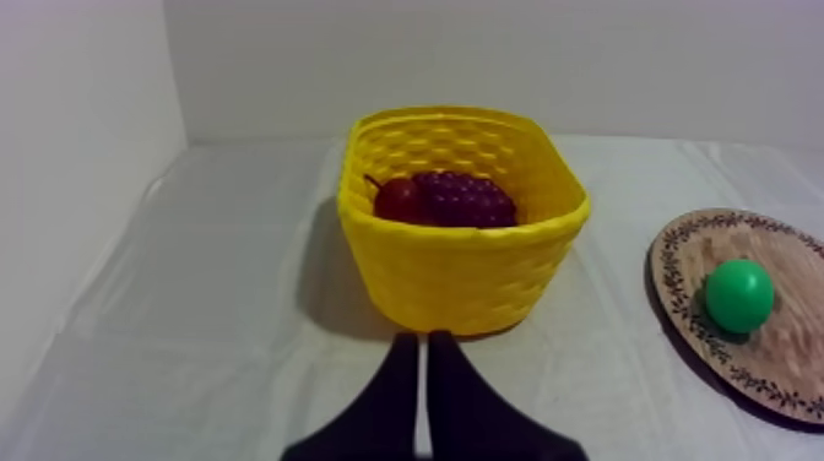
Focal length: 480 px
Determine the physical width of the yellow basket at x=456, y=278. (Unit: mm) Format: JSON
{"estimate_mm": 173}

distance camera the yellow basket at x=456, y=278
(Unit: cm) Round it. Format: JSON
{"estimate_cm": 33}

